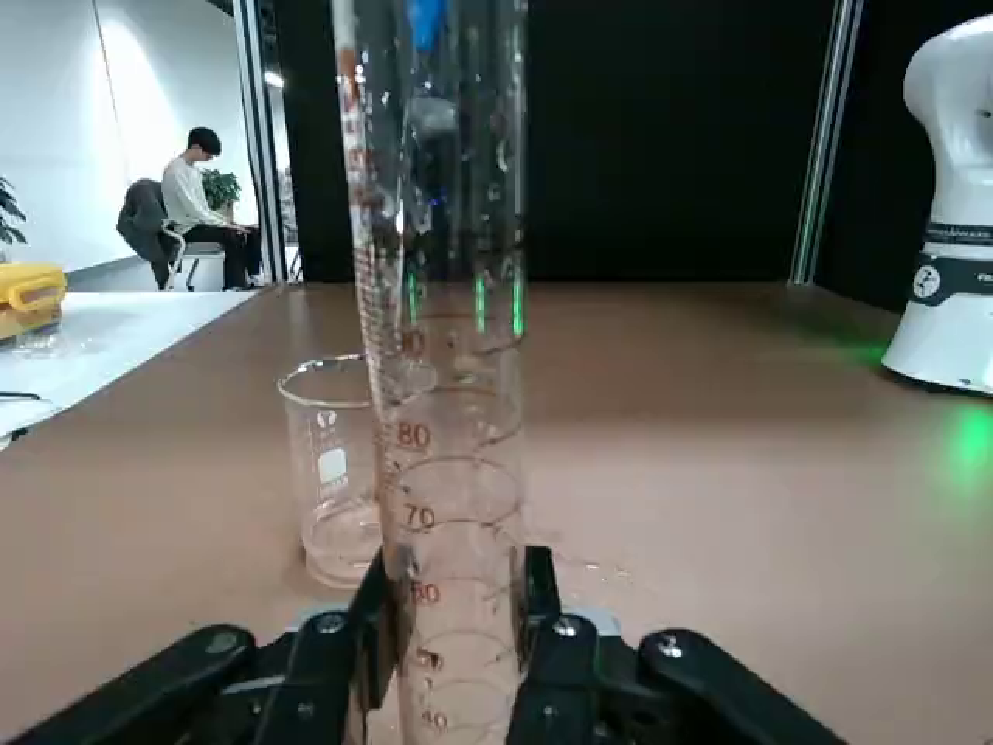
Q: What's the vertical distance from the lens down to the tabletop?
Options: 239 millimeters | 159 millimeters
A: 239 millimeters
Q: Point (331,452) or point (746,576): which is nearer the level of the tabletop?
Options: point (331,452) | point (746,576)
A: point (746,576)
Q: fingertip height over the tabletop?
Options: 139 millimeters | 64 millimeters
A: 139 millimeters
